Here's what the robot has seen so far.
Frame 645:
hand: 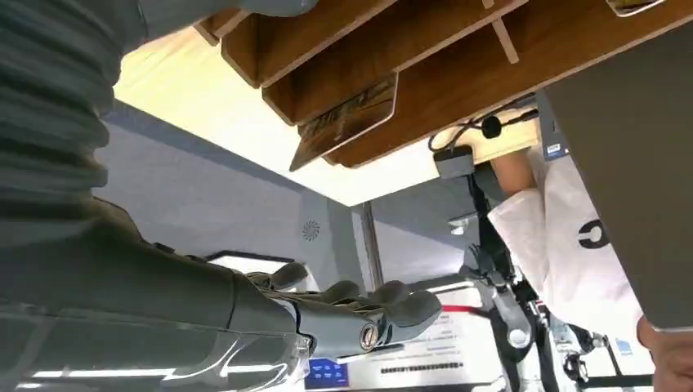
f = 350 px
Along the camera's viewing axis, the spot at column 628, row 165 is 244 mm out.
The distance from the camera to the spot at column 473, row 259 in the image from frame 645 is 1941 mm.
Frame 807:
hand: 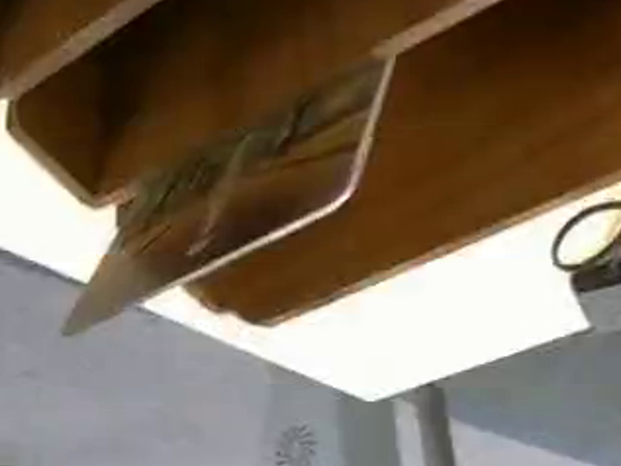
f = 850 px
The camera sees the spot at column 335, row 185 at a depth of 111 mm.
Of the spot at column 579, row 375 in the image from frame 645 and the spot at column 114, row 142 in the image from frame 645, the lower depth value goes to the spot at column 114, row 142 in the image from frame 645.
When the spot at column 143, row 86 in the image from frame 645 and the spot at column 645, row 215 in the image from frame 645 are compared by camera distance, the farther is the spot at column 143, row 86 in the image from frame 645.
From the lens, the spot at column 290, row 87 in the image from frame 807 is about 142 mm away.
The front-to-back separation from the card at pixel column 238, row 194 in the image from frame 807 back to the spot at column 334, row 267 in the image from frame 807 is 32 mm.
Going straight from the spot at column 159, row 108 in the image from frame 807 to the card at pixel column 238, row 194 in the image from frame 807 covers 41 mm.
